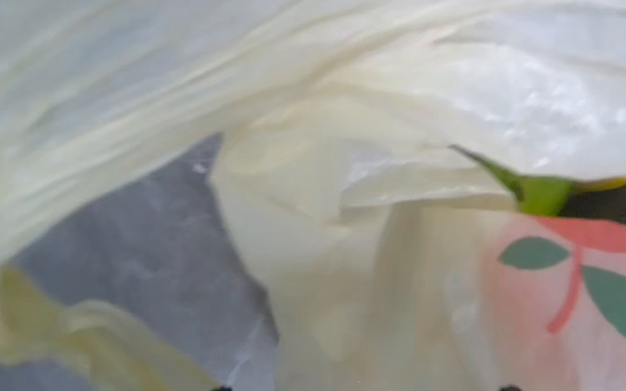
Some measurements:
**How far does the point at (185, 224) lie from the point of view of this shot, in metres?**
0.206m.

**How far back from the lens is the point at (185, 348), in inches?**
7.6in.

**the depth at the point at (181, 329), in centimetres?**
19.6cm.

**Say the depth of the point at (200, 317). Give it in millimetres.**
198mm.

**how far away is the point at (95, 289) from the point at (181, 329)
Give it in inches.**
1.5in.

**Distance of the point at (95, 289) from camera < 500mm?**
Yep.

